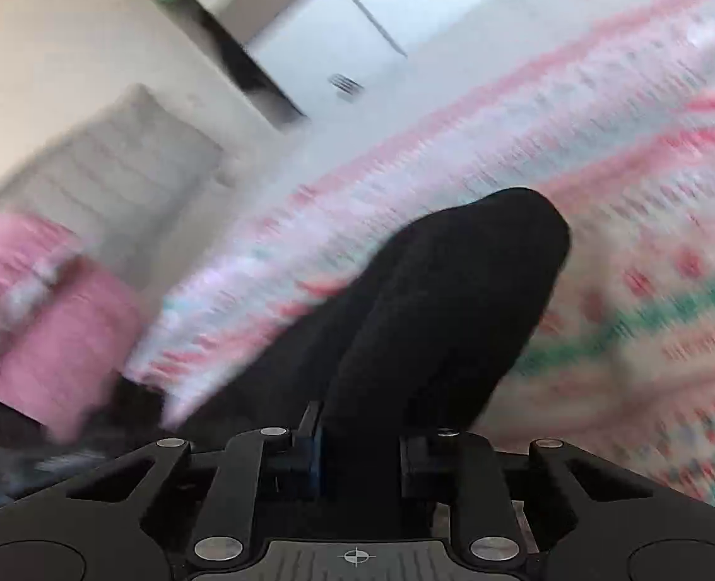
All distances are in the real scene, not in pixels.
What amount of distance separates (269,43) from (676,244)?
237.3 centimetres

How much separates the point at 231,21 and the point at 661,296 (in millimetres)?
2482

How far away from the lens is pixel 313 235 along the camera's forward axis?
651 mm

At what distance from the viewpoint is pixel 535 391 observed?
223mm

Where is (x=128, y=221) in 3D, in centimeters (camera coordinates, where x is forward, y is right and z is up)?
(154.0, -82.4, 24.8)

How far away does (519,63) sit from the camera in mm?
614

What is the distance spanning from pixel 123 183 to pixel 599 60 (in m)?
1.622

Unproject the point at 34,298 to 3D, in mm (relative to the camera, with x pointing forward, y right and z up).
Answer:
(679, -562, -12)

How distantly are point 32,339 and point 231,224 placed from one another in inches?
22.86

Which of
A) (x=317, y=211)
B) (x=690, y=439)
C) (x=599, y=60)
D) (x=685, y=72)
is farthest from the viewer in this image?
(x=317, y=211)

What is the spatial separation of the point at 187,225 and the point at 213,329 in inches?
43.93

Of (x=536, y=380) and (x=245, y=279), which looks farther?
(x=245, y=279)

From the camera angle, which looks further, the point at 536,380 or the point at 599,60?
the point at 599,60

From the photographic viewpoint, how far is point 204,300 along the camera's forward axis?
833mm

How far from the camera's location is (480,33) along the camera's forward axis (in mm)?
906

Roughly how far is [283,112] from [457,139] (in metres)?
2.172

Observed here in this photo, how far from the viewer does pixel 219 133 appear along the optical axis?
2136 millimetres

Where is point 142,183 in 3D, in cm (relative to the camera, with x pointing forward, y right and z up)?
(163.3, -82.1, 40.9)

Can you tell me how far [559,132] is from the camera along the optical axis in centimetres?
40.2

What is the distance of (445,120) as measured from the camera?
0.638 meters

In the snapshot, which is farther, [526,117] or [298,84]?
[298,84]

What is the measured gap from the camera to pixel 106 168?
1.540m

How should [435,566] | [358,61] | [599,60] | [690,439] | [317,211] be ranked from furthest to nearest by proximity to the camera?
[358,61] → [317,211] → [599,60] → [690,439] → [435,566]
